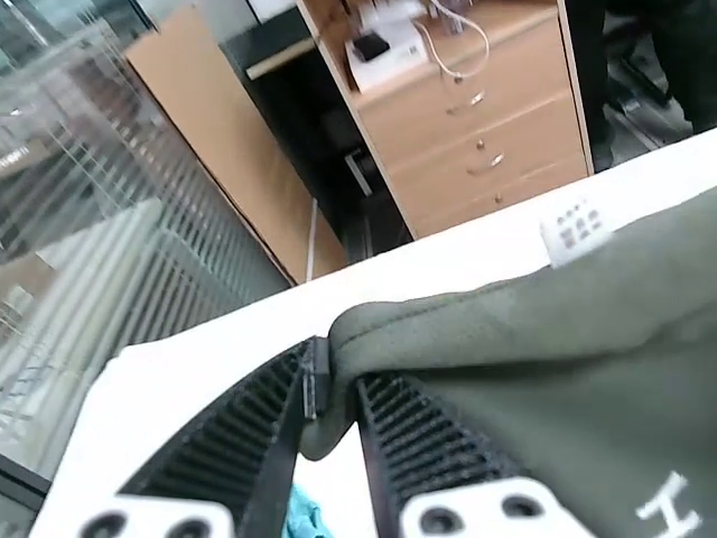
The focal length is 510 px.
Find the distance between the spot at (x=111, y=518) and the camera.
about 7.1 centimeters
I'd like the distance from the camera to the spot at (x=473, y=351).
about 11.8 centimeters
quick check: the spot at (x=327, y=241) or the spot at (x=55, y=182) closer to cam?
the spot at (x=55, y=182)
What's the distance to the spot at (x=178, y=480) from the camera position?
about 8.2 centimeters
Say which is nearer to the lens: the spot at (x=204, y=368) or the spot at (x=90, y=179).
the spot at (x=204, y=368)
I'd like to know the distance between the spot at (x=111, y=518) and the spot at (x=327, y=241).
about 160.1 centimeters
